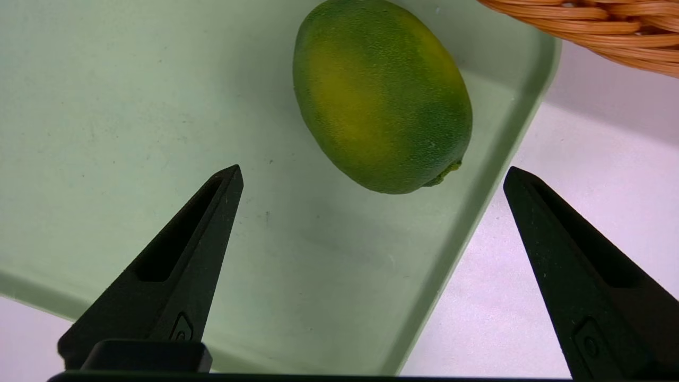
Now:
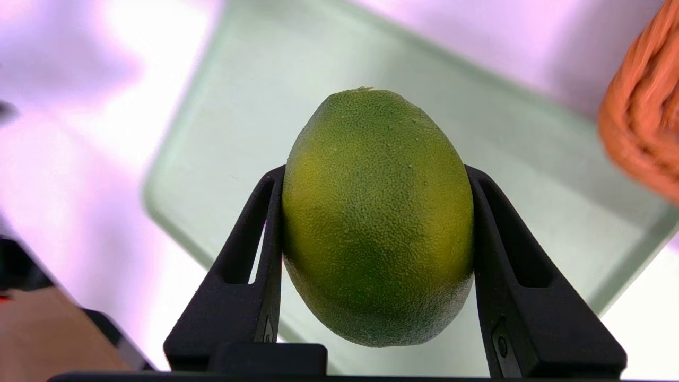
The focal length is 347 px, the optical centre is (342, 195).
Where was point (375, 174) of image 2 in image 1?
moved
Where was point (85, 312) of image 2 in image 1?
out of view
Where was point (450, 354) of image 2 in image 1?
[345, 291]
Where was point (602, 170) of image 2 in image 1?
[477, 16]
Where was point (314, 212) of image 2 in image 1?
moved
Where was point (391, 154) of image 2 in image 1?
moved
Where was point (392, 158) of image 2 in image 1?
moved
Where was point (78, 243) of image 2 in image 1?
out of view
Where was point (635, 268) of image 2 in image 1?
[526, 135]
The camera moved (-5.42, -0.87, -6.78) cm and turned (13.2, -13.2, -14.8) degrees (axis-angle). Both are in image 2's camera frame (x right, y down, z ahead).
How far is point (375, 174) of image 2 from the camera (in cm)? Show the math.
Match in image 1: it moved, so can't triangulate
Depth by eye ≈ 9.9 cm
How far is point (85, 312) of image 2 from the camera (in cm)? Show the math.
Match in image 1: out of view, so can't triangulate
Depth by eye ≈ 39.3 cm
